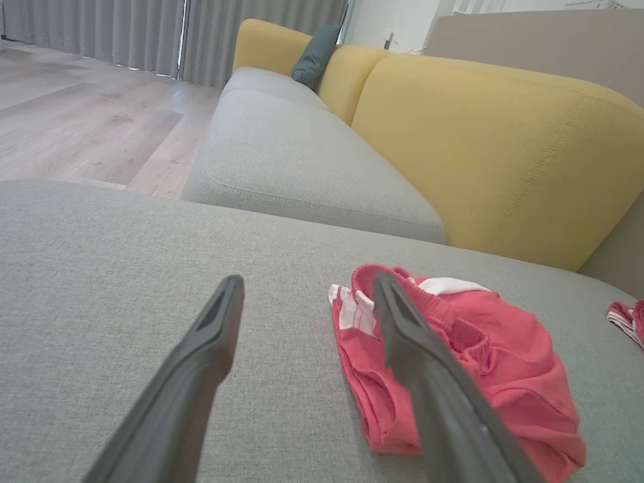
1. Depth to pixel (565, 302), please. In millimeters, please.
Maybe 447 millimeters.
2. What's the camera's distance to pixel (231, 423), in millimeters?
Estimated at 184 millimeters.
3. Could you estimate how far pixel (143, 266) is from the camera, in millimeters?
The camera is 274 millimeters from pixel (143, 266).
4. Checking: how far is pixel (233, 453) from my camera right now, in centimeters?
Close to 17.2 centimeters.
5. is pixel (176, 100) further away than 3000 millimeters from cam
no
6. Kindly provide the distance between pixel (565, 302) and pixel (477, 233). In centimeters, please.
Approximately 29.4 centimeters.
